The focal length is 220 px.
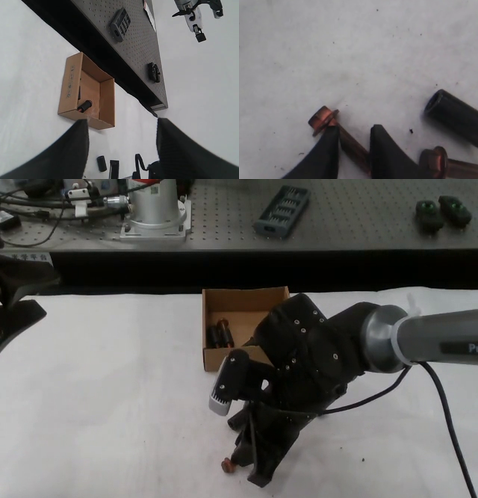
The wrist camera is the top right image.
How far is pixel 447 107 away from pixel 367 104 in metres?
0.043

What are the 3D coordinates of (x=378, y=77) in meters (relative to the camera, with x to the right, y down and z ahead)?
(0.012, -0.007, 0.130)

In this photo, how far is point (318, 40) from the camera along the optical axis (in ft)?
0.434

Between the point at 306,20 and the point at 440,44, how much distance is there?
8.2 cm

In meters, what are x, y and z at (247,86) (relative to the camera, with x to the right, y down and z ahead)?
(-0.067, -0.002, 0.132)

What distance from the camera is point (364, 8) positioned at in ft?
0.433

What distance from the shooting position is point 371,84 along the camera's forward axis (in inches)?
5.12

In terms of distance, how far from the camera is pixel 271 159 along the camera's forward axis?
0.130 metres

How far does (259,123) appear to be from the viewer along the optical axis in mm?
131

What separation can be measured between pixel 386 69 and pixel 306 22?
57 millimetres

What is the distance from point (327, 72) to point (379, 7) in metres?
0.051

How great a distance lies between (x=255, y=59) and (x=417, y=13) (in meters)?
0.102

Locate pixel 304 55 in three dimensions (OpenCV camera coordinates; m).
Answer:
(-0.033, -0.021, 0.132)

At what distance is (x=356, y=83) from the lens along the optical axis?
0.428 feet

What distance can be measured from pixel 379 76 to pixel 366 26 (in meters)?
0.031

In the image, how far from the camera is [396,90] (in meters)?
0.130

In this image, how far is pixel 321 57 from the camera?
13.2cm

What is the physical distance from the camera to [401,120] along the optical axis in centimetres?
12.9
